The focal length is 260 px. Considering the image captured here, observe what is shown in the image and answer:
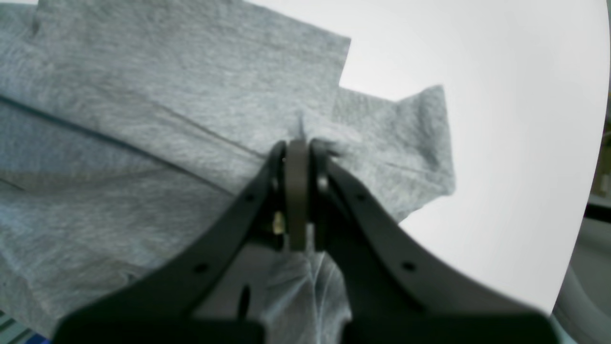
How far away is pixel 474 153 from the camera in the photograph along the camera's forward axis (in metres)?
0.211

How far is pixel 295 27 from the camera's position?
0.608 ft

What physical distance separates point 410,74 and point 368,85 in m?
0.036

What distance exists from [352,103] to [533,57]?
16.9 centimetres

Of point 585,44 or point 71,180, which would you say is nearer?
point 71,180

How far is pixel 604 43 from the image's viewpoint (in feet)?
0.745

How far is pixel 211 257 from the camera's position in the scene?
6.1 centimetres

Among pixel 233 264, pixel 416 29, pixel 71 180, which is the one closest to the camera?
pixel 233 264

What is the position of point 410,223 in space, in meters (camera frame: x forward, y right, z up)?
(0.204, 0.081, -0.040)

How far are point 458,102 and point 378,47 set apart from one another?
0.256 ft

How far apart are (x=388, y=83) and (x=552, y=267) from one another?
0.712 feet

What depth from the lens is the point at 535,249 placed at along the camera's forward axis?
0.733ft

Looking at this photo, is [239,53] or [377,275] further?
[239,53]

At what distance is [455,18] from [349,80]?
0.332ft

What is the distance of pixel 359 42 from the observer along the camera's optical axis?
0.193 meters

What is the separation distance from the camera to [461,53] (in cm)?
20.6

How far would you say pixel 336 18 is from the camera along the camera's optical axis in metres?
0.191

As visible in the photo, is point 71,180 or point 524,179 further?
point 524,179

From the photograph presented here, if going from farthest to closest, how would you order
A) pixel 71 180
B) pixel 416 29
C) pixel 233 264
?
pixel 416 29 > pixel 71 180 > pixel 233 264

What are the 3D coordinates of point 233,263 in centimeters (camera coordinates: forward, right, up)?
(6.1, -1.7, -2.1)

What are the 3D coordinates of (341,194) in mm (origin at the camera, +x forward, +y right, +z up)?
(88, 12, -7)

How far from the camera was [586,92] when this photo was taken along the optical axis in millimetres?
225

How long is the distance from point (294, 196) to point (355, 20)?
6.41 inches
